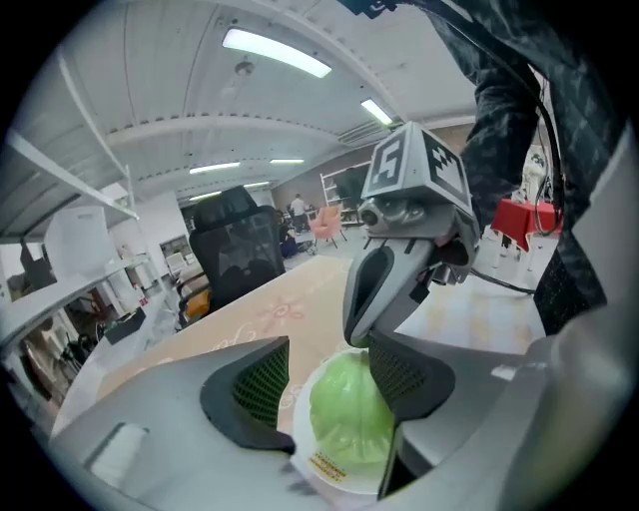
> Find the distance between pixel (399,317) and the camera.
roughly 11.6 cm
> how far is pixel (311,205) from pixel (217,218) in real life
roughly 478.9 cm
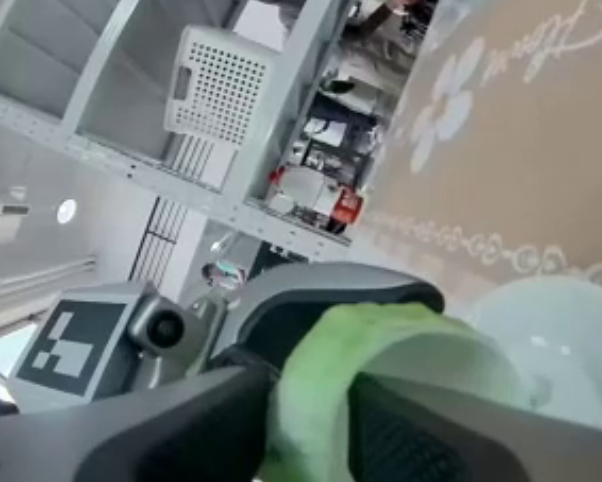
> Find the distance between pixel (413,249) and the camera.
roughly 30.3 cm
> how far is pixel (224,1) from pixel (413,249) in real life
roughly 126.5 cm
